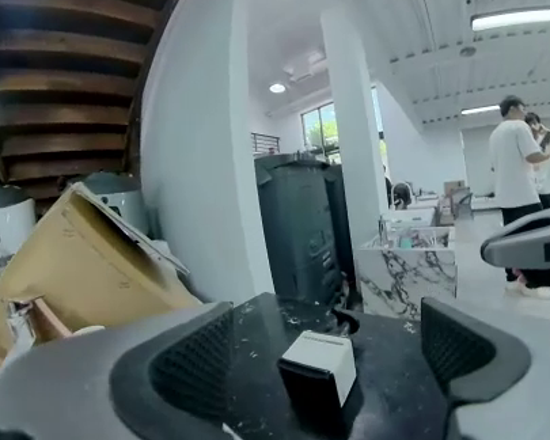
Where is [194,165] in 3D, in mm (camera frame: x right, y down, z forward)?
(-400, -261, 1002)

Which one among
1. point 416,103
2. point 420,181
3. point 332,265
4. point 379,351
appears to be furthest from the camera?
point 420,181

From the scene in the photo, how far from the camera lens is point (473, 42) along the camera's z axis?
1231 mm

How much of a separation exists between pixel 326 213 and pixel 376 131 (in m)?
0.699

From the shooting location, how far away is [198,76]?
91.1cm

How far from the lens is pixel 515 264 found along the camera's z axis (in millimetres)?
104

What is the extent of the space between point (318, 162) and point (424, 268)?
796 mm

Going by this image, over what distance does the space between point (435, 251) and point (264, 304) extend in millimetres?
690

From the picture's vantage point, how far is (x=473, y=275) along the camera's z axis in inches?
62.55

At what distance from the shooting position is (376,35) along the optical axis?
1643 mm

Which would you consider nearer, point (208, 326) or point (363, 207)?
point (208, 326)

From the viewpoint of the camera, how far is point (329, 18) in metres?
1.169

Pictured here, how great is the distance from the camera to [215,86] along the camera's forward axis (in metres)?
0.803

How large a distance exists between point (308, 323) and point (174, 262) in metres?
0.278

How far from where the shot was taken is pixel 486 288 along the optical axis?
1.284m

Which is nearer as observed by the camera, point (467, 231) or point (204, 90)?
point (204, 90)

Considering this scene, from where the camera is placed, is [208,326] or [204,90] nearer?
[208,326]

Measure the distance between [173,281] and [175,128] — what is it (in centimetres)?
101.0

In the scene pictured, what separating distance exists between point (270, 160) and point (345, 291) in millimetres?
973

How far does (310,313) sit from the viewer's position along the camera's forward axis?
0.406 meters

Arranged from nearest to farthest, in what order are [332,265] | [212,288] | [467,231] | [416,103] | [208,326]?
1. [208,326]
2. [212,288]
3. [332,265]
4. [467,231]
5. [416,103]

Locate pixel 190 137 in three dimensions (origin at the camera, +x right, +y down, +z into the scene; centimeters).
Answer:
(-44.1, -40.4, 100.9)

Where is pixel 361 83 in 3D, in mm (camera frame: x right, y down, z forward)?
(535, -921, 1108)
